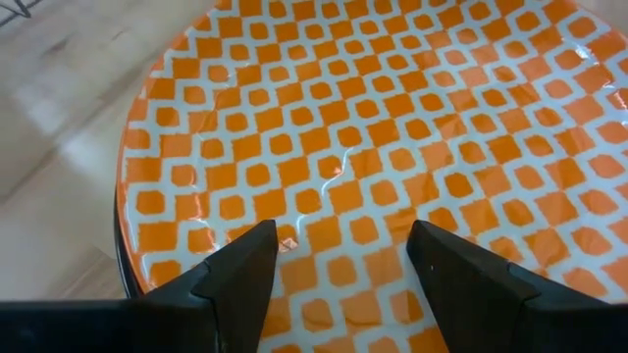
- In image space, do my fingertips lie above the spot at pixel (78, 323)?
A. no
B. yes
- B
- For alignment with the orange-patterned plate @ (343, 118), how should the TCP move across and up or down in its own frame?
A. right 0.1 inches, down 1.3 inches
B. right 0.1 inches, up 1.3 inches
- B
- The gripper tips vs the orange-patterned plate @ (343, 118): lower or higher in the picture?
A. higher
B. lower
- B
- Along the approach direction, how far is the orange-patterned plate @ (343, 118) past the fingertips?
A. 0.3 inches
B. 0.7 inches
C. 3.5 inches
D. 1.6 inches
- D
